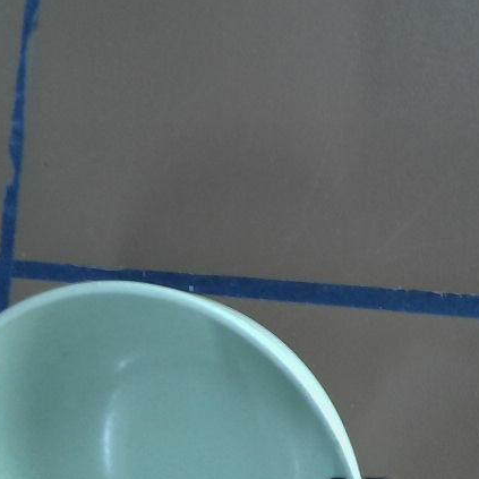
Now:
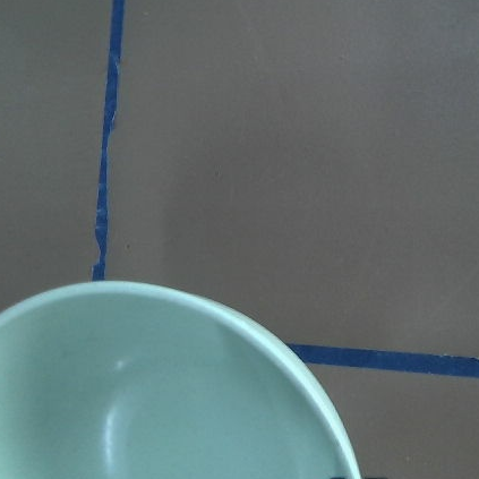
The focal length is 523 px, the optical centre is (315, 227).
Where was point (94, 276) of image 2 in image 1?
[7, 200]
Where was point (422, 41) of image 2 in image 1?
out of view
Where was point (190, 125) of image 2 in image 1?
[122, 26]
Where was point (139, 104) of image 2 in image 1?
[65, 2]
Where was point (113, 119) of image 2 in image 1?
[35, 19]
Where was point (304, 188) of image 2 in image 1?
[248, 99]
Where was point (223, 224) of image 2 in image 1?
[155, 140]
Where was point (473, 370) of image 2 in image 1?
[430, 306]
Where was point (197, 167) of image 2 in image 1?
[128, 74]
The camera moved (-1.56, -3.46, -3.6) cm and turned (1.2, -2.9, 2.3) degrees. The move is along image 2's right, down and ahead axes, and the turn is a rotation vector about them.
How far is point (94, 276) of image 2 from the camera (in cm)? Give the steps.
Match in image 1: (7, 200)
Lens distortion: small
Corrected for the turn = (7, 200) rotated by (-1.2, 2.9, -2.3) degrees = (41, 223)
Parallax in x = 41 - 94 = -53 px
Pixels from centre = 41 - 315 = -274 px
Depth = (focal length * move right - pixels from centre * move ahead) / parallax = (523 * (-1.56) - (-274) * (-3.6)) / (-53) = (-815.88 - 986.4) / (-53) = -1802.28 / (-53) = 34.0 cm
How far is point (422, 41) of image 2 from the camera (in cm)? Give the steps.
Match in image 1: out of view, so can't triangulate
Depth ~ 28.2 cm
